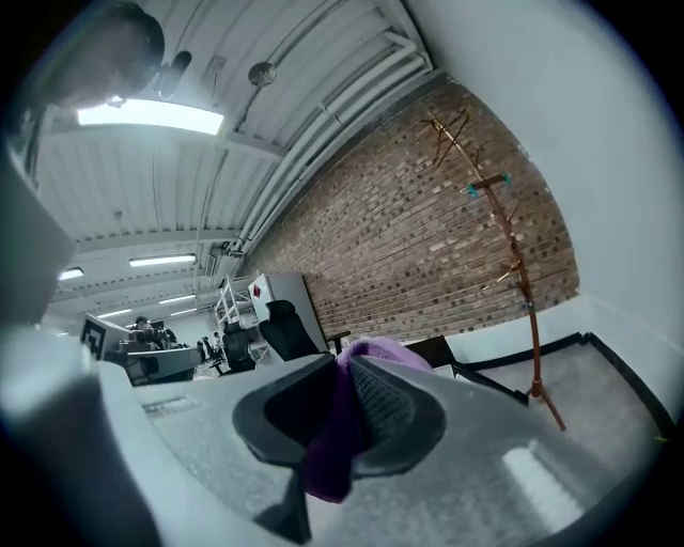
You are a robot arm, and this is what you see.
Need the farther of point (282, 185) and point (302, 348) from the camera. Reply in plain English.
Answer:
I think point (282, 185).
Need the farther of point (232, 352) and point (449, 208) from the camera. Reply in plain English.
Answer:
I think point (232, 352).
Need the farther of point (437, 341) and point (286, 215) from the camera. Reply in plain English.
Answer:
I think point (286, 215).
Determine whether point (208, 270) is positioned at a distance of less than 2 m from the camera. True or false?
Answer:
false
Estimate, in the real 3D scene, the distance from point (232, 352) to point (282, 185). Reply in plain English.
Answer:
Just about 2.48 m.
